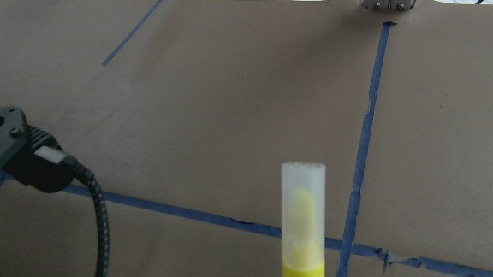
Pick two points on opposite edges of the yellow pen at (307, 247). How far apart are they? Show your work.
Actual size ≈ 1.5 cm
Endpoints: (282, 247), (323, 247)
Size in the image = 323 − 282 = 41 px
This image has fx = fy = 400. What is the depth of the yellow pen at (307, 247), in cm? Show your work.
Distance from the camera = focal length × actual size ÷ size in the image = 400 × 1.5 ÷ 41 = 14.6 cm
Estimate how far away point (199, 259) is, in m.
0.355
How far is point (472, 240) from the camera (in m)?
0.329
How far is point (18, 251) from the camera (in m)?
0.390
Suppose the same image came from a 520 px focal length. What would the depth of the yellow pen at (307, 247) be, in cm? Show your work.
Distance from the camera = focal length × actual size ÷ size in the image = 520 × 1.5 ÷ 41 = 19.0 cm
